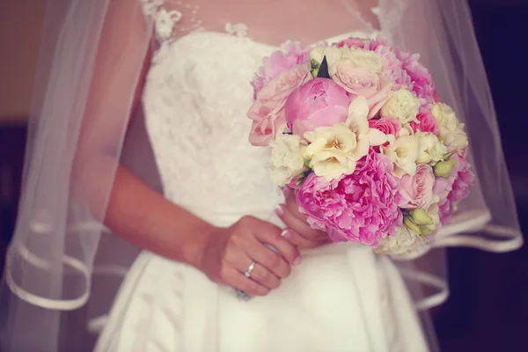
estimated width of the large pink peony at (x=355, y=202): 0.096 meters
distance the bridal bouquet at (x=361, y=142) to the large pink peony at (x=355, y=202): 0.058 meters
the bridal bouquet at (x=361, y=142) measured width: 0.234 meters
